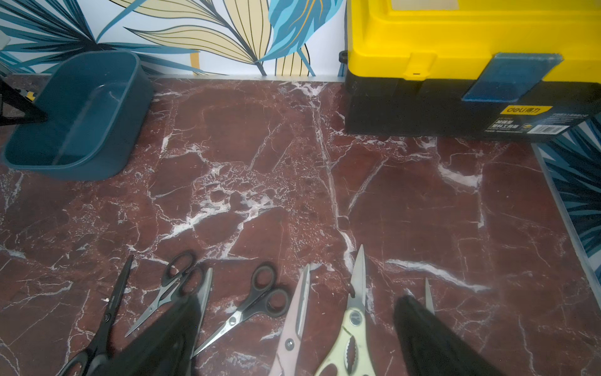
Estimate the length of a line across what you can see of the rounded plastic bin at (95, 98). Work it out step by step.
Real size ~ 25.3 cm
Edges: (57, 178), (107, 51)
Size in pixels = sqrt((107 - 57)**2 + (178 - 51)**2) = 136 px
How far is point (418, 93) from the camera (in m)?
0.272
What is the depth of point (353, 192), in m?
0.339
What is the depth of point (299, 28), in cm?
39.5
